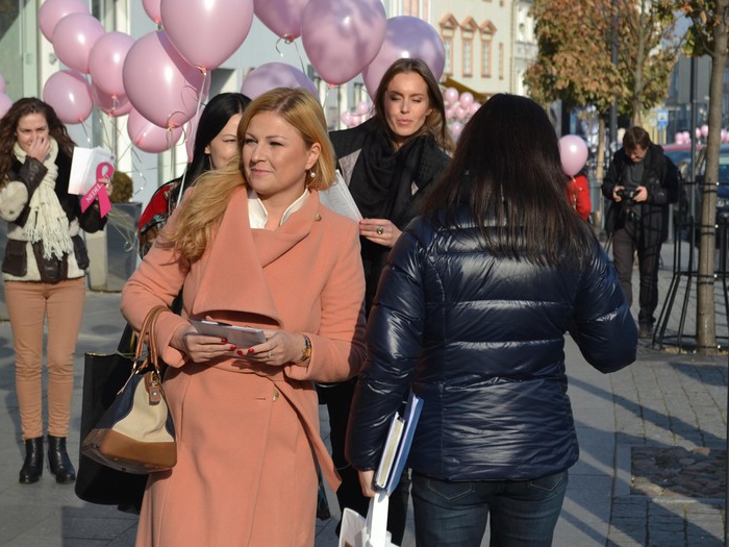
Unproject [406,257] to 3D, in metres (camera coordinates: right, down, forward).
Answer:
(0.11, -0.04, 3.47)

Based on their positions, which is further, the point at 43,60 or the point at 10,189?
the point at 43,60

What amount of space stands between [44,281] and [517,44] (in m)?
70.6

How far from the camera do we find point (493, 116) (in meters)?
3.59

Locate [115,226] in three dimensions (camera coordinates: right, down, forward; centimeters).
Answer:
(-271, -51, 1462)

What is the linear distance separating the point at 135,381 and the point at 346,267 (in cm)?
67

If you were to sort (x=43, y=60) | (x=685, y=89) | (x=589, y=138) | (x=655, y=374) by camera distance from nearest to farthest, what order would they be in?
(x=655, y=374) < (x=43, y=60) < (x=685, y=89) < (x=589, y=138)

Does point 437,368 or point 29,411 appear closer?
point 437,368

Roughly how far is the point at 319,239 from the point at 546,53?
133 feet

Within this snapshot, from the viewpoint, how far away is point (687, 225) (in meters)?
11.8

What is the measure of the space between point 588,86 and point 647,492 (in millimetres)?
30912

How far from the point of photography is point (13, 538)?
6.04 meters

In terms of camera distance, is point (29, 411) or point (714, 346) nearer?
point (29, 411)

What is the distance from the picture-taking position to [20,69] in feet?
50.8

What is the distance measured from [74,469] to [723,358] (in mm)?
6406

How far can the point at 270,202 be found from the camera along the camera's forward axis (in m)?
3.81

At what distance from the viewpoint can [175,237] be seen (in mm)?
3684

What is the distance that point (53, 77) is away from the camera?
10.1 m

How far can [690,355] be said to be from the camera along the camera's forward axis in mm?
11704

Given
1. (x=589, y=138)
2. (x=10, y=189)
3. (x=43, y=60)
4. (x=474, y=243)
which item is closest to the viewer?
(x=474, y=243)

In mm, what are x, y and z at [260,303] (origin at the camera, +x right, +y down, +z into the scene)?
(-274, 80, 3558)

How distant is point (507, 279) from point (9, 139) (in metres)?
4.24

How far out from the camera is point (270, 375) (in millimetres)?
3638
